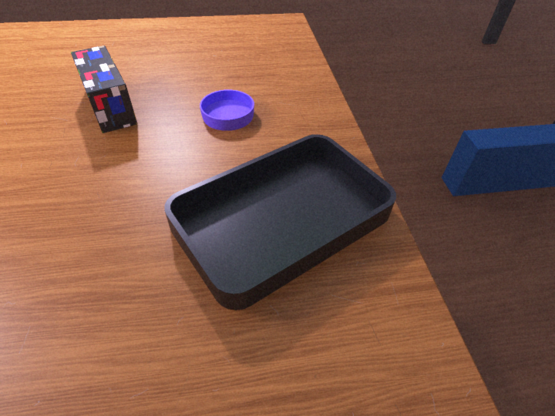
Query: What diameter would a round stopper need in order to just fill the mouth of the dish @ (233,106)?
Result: 67 mm.
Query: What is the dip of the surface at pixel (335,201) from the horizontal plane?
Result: 0 degrees.
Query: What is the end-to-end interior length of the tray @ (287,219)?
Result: 193 mm.
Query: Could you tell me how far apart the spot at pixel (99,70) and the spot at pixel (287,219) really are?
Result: 305 mm.
